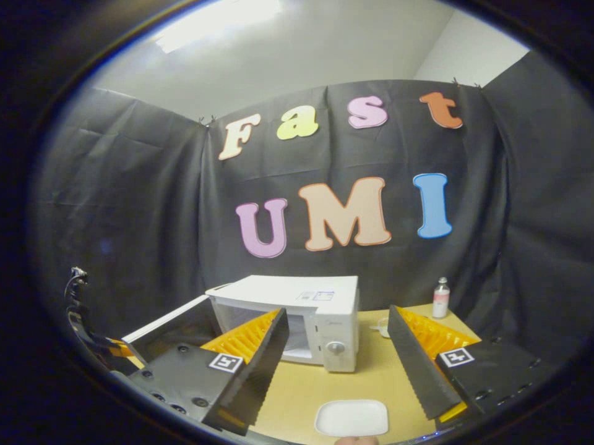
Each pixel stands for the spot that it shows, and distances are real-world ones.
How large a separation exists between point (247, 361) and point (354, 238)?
2.528 feet

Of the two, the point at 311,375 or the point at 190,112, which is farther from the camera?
the point at 190,112

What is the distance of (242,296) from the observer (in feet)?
1.62

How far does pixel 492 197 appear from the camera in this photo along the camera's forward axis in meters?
0.56

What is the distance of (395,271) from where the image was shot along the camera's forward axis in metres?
0.73

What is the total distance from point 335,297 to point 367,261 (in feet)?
1.30

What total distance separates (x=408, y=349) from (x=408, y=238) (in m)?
0.75

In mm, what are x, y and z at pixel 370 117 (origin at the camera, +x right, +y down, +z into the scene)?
(332, -597, 797)

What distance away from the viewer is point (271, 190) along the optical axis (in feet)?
3.10

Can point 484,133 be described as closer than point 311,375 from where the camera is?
No

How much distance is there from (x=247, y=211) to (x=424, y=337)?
38.32 inches

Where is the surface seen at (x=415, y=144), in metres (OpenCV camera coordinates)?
(0.514, -0.409, 0.710)

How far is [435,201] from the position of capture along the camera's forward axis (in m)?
0.68

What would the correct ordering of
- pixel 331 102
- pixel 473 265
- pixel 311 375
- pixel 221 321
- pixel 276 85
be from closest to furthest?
pixel 311 375 < pixel 221 321 < pixel 473 265 < pixel 331 102 < pixel 276 85

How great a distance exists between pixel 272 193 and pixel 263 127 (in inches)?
18.46

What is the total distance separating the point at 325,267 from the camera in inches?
32.88

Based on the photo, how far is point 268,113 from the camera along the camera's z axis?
1014 mm

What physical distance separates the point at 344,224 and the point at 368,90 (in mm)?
856

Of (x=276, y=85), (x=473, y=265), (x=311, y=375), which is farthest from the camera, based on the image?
(x=276, y=85)

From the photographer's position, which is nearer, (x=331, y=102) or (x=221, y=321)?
(x=221, y=321)

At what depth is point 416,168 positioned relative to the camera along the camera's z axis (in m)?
0.71

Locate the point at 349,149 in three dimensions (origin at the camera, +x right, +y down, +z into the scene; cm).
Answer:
(22.9, -38.3, 82.3)

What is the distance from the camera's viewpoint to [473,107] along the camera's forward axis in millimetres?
547
